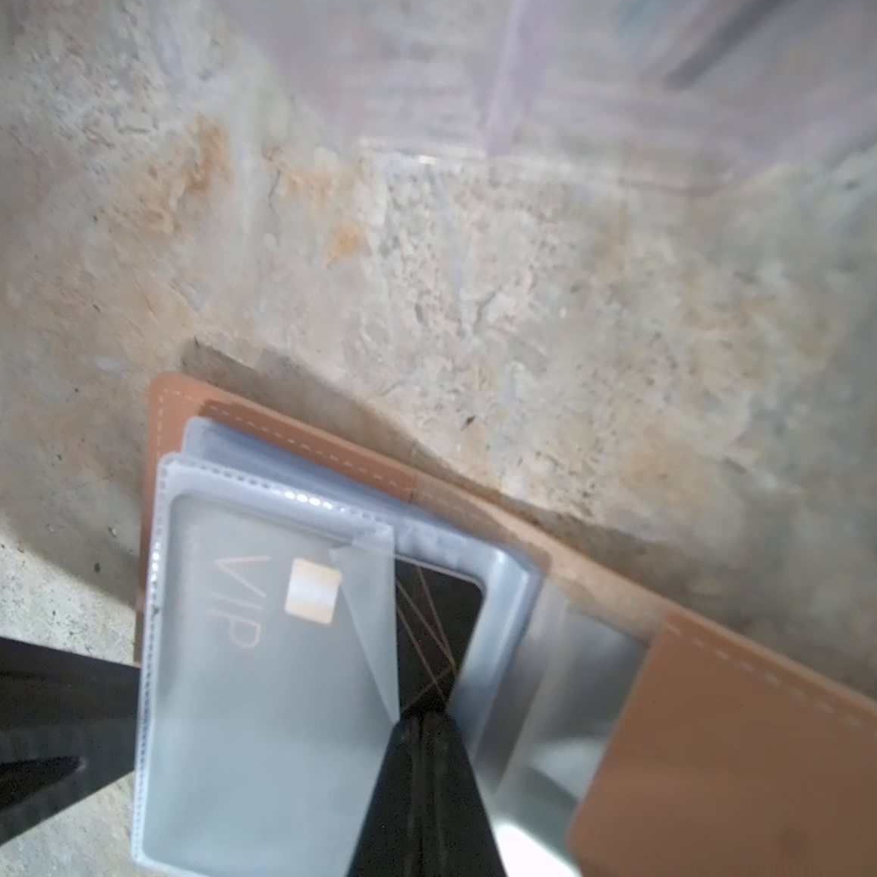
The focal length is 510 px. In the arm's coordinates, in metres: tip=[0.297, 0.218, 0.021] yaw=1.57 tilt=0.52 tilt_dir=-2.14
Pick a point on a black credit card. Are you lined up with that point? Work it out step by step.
Black credit card: at (437, 621)
Going straight down, the gripper lands at: (436, 720)
Gap right in the image ~ 0.001 m
Gap up in the image ~ 0.022 m
Image right, in the arm's axes = (cos(yaw), sin(yaw)) = (cos(1.57), sin(1.57)) = (0.001, 1.000)
Image up, in the arm's axes = (-sin(yaw), cos(yaw)) = (-1.000, 0.001)
Move = gap right * image right + gap up * image up = 0.001 * (0.001, 1.000) + 0.022 * (-1.000, 0.001) = (-0.022, 0.001) m
Goal = tip + move = (0.297, 0.218) + (-0.022, 0.001) = (0.275, 0.219) m
Length of the move = sqrt((-0.022)**2 + 0.001**2) = 0.022 m
Lined up (within 0.02 m)? 0.022 >= 0.02, so no
